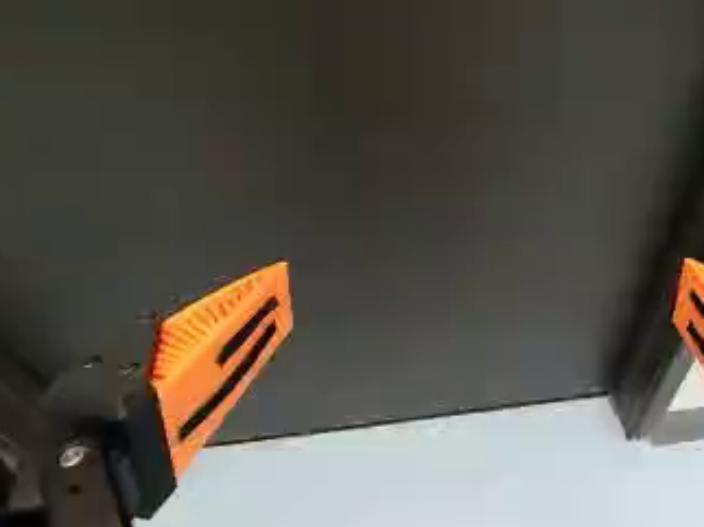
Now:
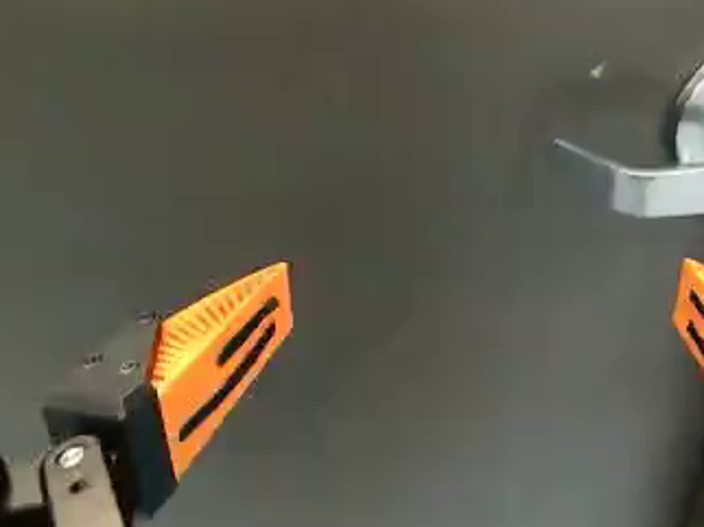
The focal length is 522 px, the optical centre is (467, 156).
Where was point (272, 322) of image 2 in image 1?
on the gripper
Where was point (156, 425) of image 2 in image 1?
on the gripper
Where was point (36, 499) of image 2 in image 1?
on the gripper
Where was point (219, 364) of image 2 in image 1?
on the gripper
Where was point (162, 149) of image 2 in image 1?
out of view
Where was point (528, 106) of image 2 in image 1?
out of view
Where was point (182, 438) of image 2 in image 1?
on the gripper
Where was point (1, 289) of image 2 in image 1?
out of view
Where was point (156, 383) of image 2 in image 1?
on the gripper
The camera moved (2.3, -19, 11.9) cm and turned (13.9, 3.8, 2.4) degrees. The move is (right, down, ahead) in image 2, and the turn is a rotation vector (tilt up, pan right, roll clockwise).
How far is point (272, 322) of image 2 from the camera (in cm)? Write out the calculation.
In image 1: it moves with the camera, so can't triangulate
Estimated depth ≈ 17.0 cm
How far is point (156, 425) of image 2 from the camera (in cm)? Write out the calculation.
In image 1: it moves with the camera, so can't triangulate
Estimated depth ≈ 11.7 cm
